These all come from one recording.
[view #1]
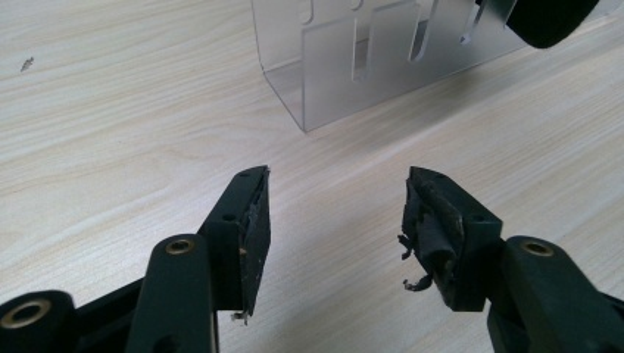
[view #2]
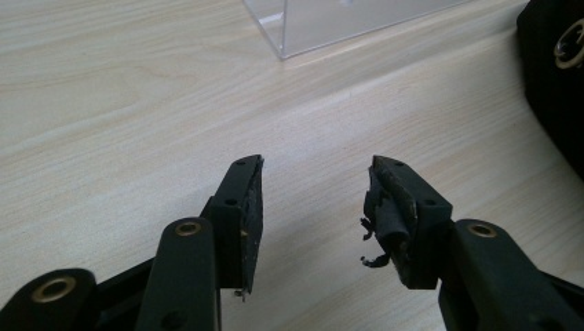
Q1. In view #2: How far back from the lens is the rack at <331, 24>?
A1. 7.7 inches

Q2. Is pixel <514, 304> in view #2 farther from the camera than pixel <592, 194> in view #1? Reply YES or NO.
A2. NO

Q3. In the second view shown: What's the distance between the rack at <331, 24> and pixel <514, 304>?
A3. 7.3 inches

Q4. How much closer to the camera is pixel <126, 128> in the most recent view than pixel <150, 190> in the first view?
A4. 1.0 inches

